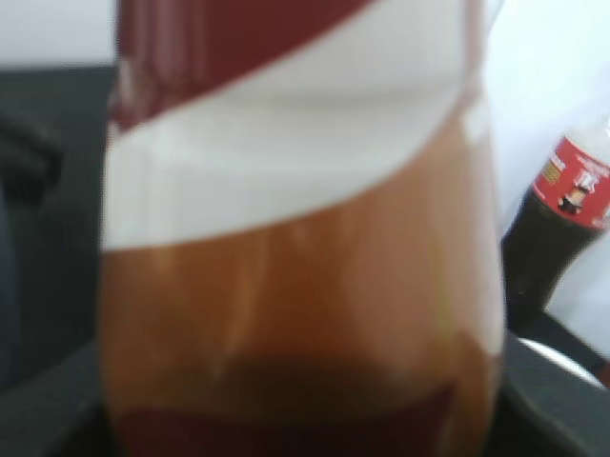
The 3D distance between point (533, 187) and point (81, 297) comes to thirty-seven centimetres.
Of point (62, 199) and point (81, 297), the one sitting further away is point (62, 199).
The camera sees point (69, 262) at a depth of forty centimetres.
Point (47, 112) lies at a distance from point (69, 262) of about twenty-seven centimetres.
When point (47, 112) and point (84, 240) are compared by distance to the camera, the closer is point (84, 240).
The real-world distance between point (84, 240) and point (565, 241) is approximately forty centimetres.
